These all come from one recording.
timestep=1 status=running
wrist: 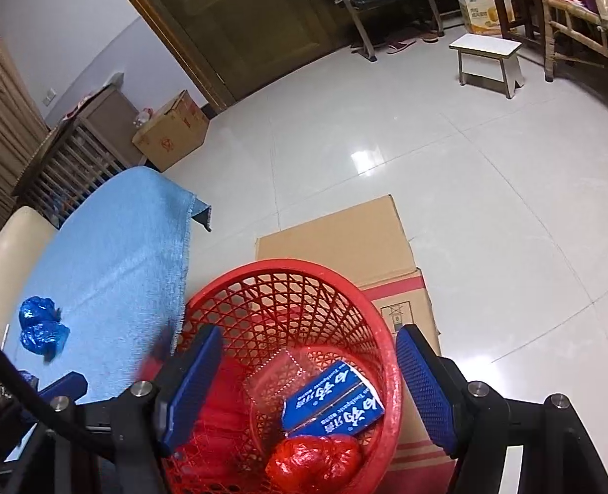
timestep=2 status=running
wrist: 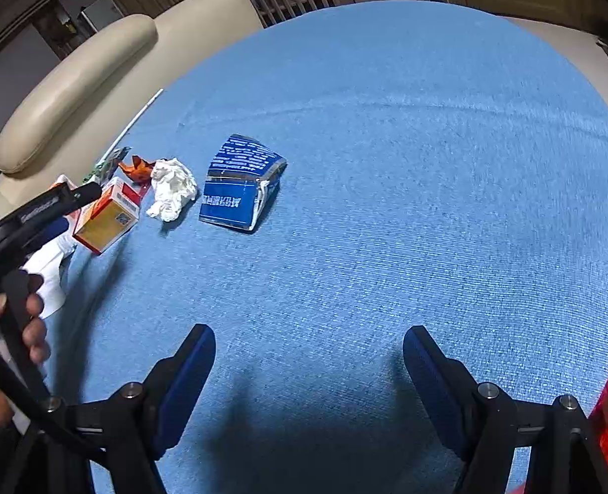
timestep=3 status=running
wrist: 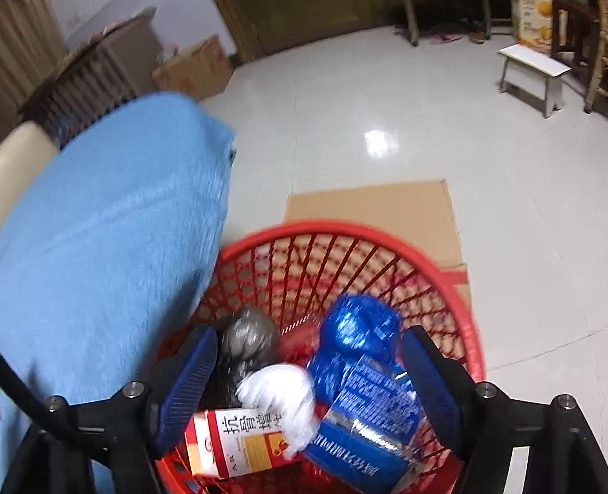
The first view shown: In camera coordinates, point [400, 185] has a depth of 102 centimetres.
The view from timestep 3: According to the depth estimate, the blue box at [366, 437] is 17 centimetres from the camera.
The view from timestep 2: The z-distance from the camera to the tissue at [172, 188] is 26 centimetres.
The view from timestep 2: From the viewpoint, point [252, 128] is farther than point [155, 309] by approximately 9 centimetres.
